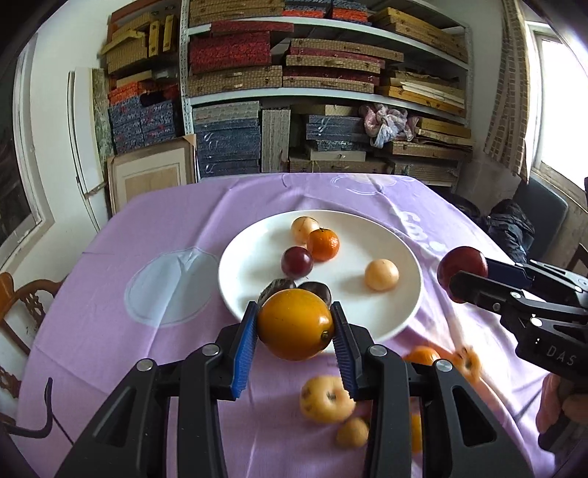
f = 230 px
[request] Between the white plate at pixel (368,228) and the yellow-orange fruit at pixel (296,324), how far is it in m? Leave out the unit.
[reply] 0.287
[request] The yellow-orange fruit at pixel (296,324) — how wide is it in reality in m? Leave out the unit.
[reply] 0.035
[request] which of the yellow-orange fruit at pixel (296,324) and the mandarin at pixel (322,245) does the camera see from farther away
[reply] mandarin
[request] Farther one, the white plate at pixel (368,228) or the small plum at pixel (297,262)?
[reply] white plate
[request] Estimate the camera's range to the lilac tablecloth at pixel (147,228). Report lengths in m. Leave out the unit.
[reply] 0.414
